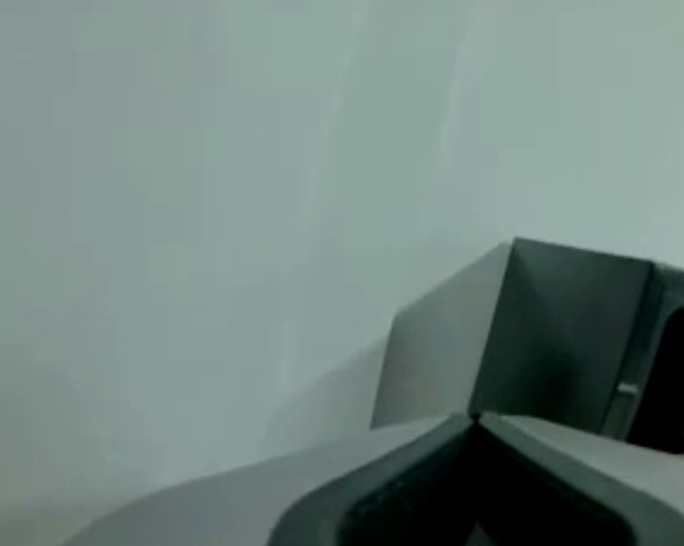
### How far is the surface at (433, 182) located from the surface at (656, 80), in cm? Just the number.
49.6

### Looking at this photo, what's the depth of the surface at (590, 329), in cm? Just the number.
29.2

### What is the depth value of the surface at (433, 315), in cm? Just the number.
61.0

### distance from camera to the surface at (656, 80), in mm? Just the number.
460

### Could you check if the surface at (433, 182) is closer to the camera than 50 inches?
Yes.

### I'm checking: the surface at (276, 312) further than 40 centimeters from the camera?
Yes.

